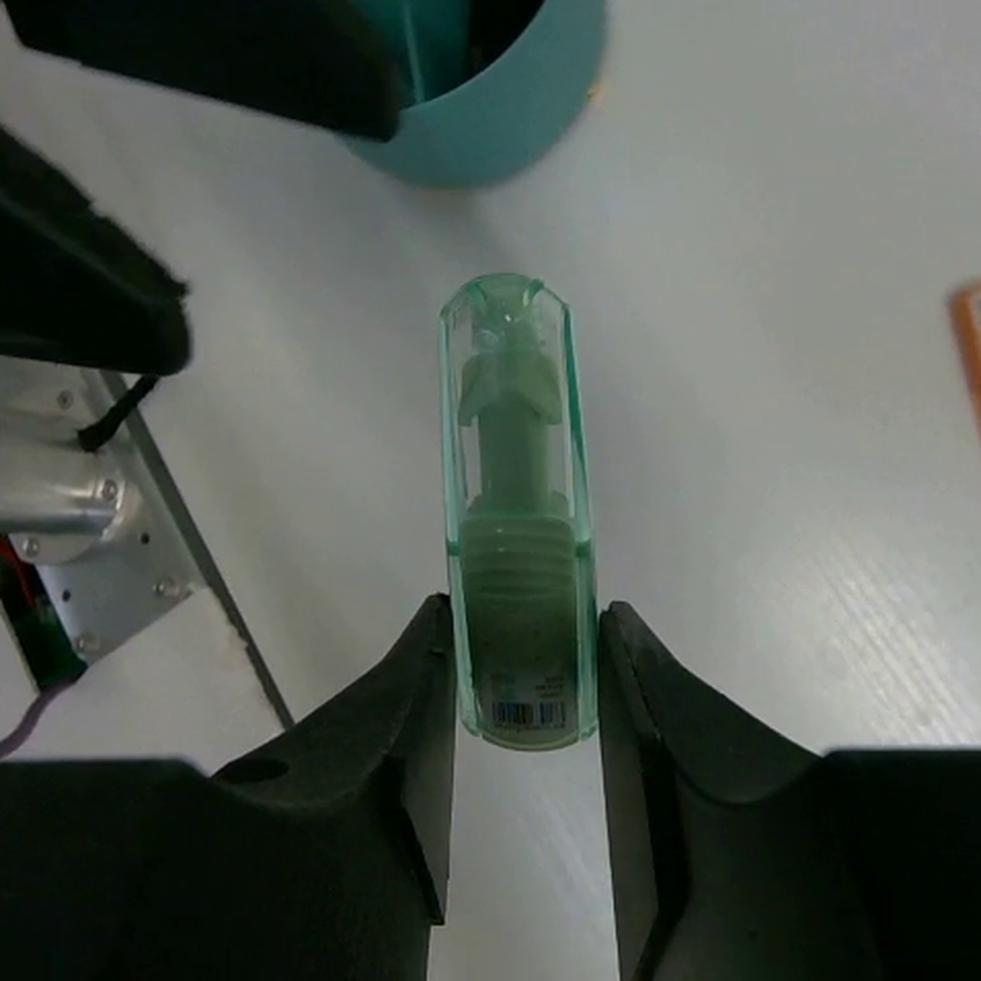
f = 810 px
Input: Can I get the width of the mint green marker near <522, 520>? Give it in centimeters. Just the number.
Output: 2.3
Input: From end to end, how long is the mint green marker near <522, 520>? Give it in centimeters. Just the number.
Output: 8.0
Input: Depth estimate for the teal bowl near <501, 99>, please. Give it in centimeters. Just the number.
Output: 31.9
